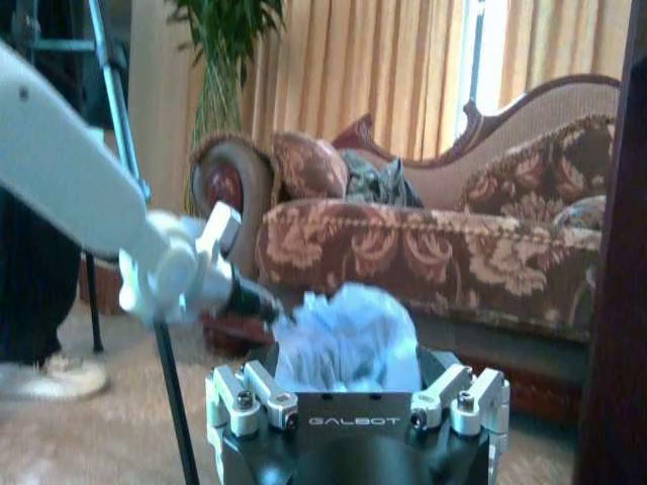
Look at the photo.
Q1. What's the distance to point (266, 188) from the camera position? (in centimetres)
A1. 118.0 cm.

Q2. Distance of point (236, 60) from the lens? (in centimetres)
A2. 213.0 cm.

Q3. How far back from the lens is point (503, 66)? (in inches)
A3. 88.7 in.

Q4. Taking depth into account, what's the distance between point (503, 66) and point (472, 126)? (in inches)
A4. 29.3 in.

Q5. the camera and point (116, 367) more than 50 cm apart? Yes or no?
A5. Yes.

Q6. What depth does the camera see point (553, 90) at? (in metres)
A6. 1.707 m.

